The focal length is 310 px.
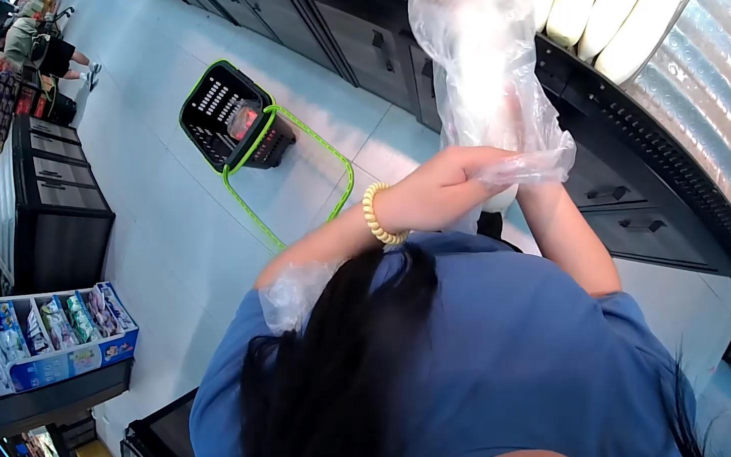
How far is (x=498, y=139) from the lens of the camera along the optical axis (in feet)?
0.81

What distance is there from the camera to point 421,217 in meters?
0.23

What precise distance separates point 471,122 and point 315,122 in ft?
4.47

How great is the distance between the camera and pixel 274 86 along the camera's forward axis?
1538 mm

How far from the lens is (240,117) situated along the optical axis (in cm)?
142.2

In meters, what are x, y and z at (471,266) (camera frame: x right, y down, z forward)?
(0.093, 0.035, 0.264)

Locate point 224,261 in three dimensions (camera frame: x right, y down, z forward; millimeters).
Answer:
(-854, 216, 1729)

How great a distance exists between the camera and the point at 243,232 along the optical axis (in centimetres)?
162.6

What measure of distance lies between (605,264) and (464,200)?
24.0 cm

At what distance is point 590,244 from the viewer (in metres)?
0.30

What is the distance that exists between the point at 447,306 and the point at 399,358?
0.193 feet

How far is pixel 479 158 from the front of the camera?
22.6cm

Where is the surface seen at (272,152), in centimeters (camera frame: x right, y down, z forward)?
(-43.9, -34.1, 136.9)

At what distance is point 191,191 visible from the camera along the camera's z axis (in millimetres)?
1671

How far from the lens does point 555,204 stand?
307 mm
